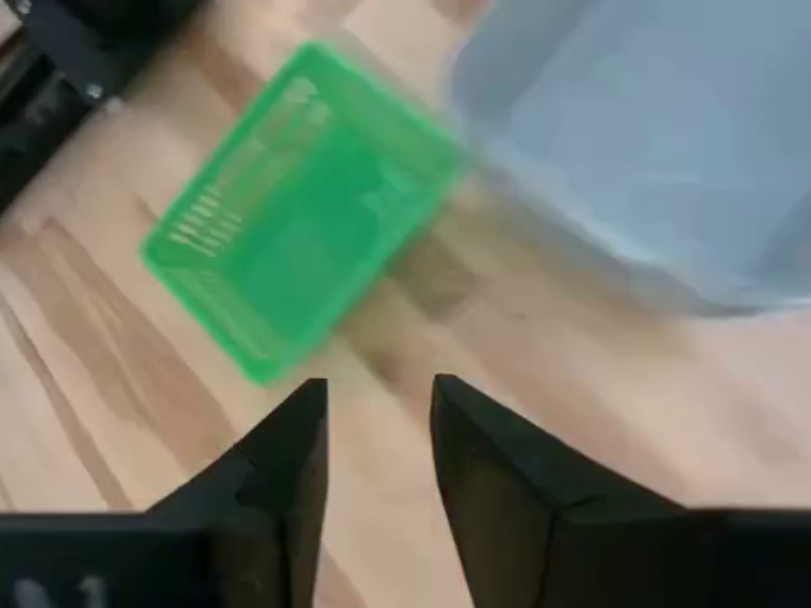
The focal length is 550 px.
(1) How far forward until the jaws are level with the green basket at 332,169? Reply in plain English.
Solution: Projected onto the approach axis, the distance from the fingertips to the green basket at 332,169 comes to 25.0 centimetres.
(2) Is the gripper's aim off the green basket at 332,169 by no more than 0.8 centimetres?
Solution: No
